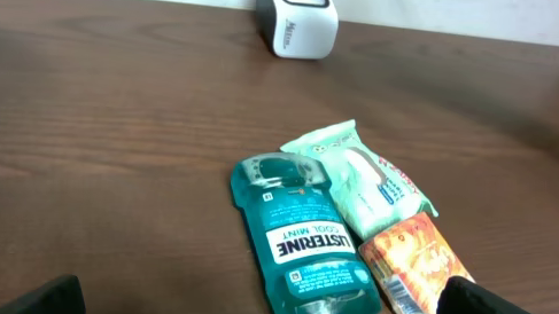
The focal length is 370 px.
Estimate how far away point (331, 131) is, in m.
0.350
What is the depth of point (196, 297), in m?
0.232
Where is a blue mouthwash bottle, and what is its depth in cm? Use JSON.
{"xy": [318, 284], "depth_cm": 21.2}
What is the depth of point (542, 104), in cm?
56.5
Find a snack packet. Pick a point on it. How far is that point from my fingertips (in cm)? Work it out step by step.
Where the fingertips would meet: at (254, 298), depth ≈ 9.5 cm
Snack packet: at (412, 261), depth ≈ 23.7 cm
Forward = object depth - fingertip depth = 23.7 - 9.5 = 14.2 cm
Right of the fingertips ≈ 9.9 cm
Down from the fingertips ≈ 2.7 cm
Distance = sqrt(forward^2 + right^2 + down^2) = sqrt(14.2^2 + 9.9^2 + 2.7^2) = 17.5 cm
